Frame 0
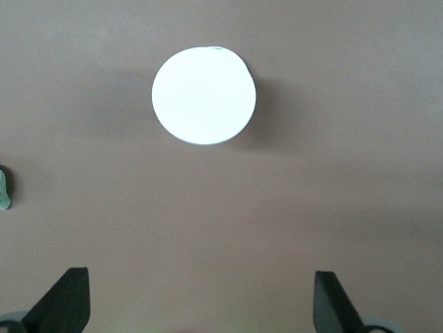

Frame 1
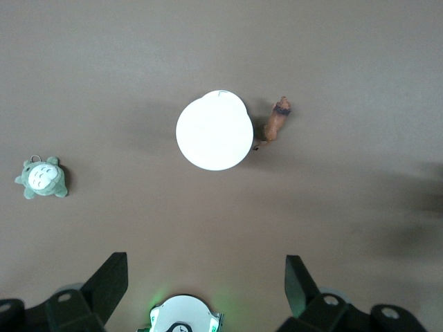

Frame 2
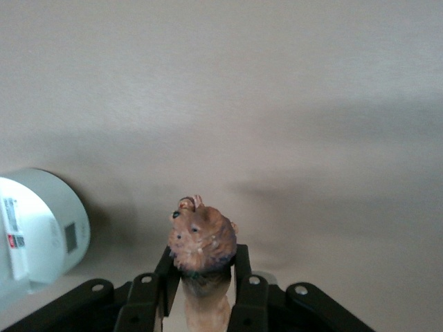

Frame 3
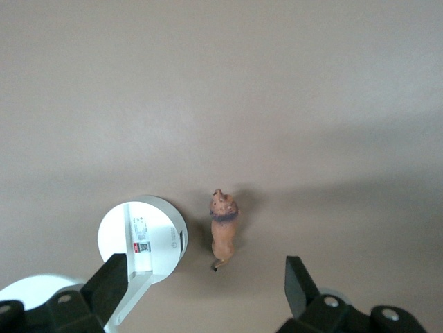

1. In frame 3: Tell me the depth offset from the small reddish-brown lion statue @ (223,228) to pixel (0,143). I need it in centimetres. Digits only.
9.0
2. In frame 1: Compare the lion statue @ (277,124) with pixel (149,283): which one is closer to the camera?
lion statue @ (277,124)
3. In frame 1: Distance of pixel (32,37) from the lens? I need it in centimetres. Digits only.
58.8
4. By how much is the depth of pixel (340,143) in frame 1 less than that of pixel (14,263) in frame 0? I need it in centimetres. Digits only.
10.0
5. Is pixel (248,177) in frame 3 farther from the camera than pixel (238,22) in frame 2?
Yep
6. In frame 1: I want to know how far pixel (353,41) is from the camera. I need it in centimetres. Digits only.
57.0
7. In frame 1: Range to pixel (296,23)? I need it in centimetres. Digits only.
56.6
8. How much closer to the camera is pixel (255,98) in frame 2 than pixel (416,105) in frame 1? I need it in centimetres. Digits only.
37.2
